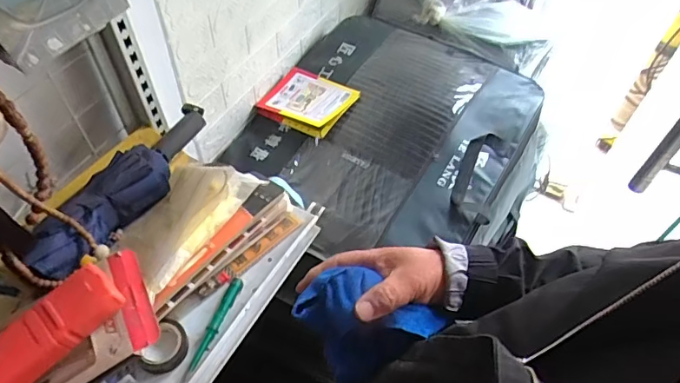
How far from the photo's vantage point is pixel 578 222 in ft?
5.969

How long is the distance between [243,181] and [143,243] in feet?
0.496

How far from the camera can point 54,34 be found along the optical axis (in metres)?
0.457

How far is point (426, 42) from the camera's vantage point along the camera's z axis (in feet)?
4.132

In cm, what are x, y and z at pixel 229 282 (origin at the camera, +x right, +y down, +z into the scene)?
(-14.6, 12.1, 66.8)

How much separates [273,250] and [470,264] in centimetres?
31.0

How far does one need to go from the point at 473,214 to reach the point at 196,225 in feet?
1.832

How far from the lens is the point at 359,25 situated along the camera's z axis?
1.258 metres

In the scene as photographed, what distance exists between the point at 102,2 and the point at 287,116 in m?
0.655

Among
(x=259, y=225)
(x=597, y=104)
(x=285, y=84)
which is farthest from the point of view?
(x=597, y=104)

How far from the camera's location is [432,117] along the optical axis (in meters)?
1.092

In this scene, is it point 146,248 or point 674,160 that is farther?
point 674,160

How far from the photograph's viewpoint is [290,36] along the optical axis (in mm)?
1194

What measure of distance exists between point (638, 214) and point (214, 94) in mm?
1511

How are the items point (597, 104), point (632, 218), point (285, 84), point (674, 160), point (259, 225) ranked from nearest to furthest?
point (259, 225) → point (674, 160) → point (285, 84) → point (597, 104) → point (632, 218)

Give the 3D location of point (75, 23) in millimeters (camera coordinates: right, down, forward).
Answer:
(-245, -155, 469)

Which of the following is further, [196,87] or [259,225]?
[196,87]

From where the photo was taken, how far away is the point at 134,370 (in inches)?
23.37

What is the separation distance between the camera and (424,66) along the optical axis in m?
1.184

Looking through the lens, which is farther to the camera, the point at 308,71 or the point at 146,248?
the point at 308,71

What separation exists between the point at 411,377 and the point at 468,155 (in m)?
0.713

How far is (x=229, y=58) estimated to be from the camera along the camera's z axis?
1.032 meters

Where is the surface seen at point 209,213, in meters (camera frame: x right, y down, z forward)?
(-0.167, 0.028, 0.645)
